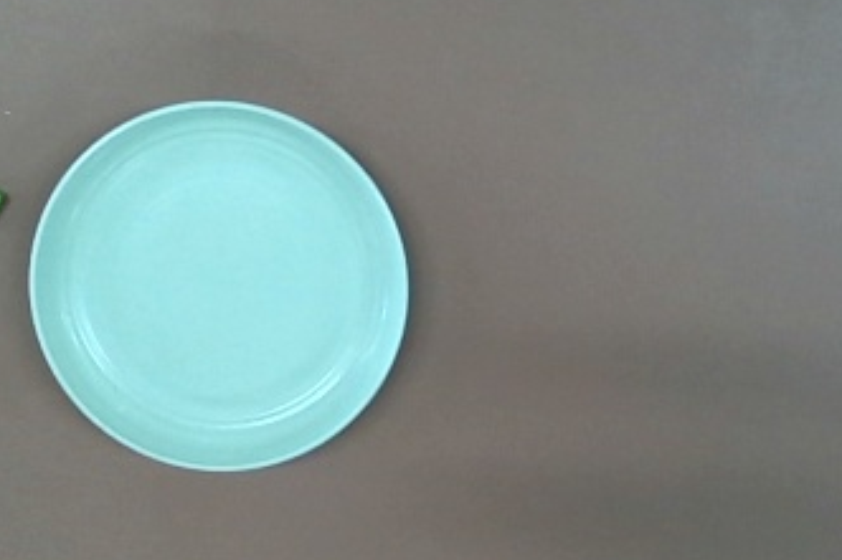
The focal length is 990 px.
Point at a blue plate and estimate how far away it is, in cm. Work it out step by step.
Pixel: (219, 267)
Opposite edges: (31, 286), (407, 286)
Span in the image = 407 − 31 = 376 px
Actual span ≈ 19.8 cm
Depth = focal length × actual span / span in the image = 990 × 19.8 / 376 = 52.1 cm
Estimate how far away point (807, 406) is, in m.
0.561
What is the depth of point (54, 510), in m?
0.572
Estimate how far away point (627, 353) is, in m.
0.553
